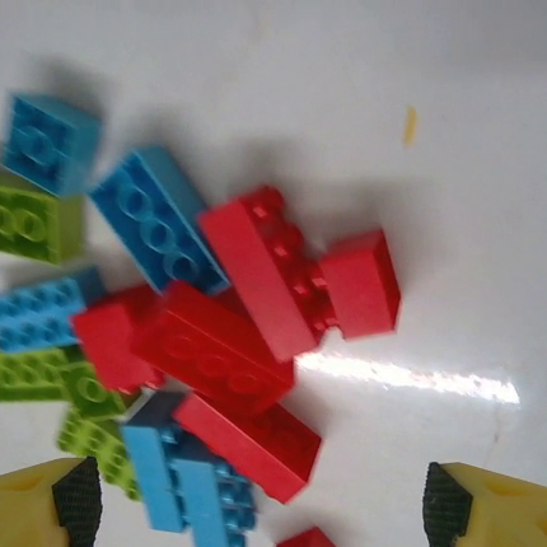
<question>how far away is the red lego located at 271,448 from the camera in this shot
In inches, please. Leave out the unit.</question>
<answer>8.5</answer>
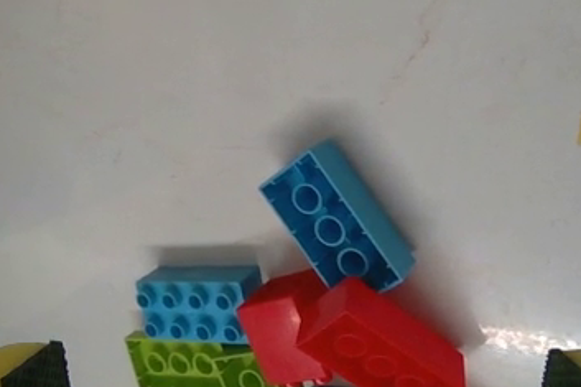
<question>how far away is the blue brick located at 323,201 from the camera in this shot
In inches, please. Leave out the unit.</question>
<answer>10.3</answer>
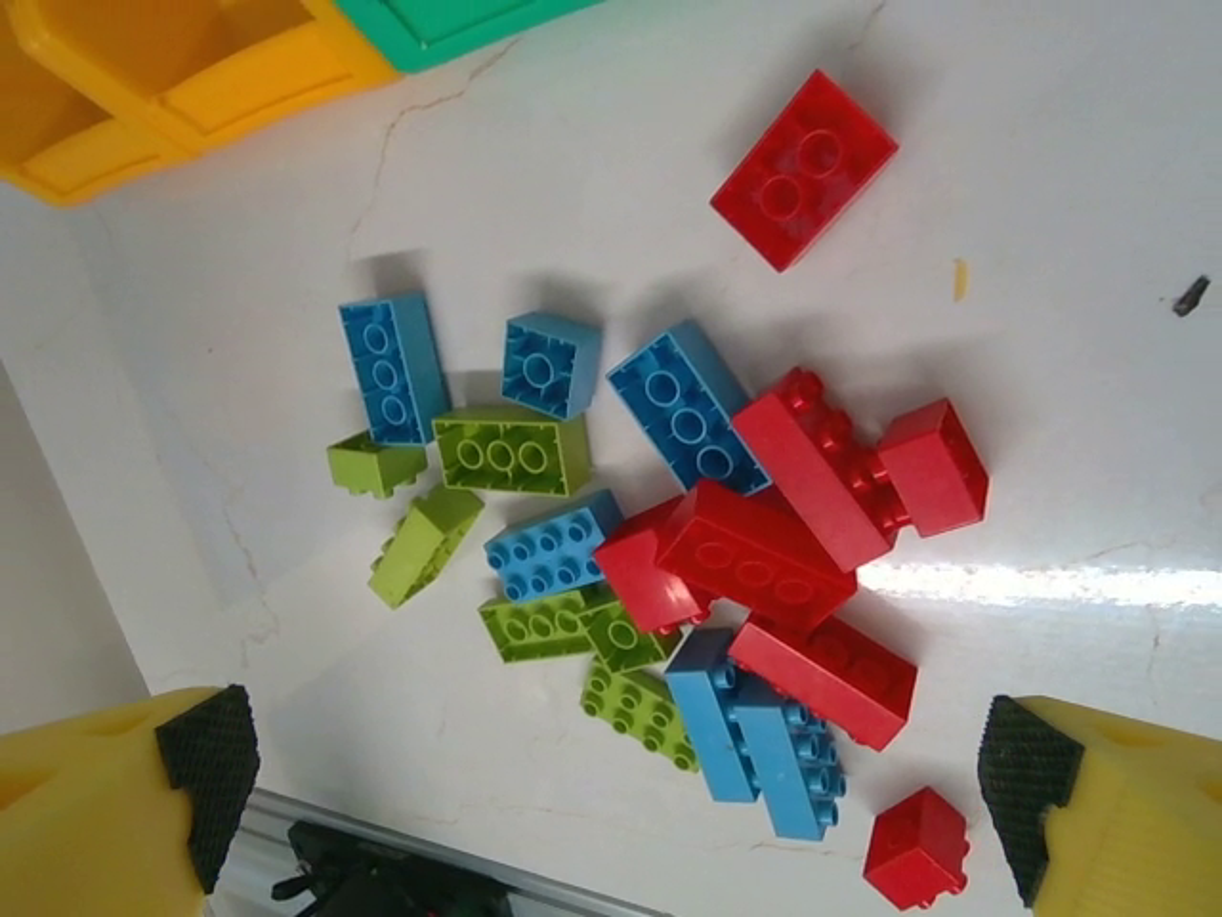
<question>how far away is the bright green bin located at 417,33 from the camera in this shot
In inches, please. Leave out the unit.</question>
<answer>9.5</answer>
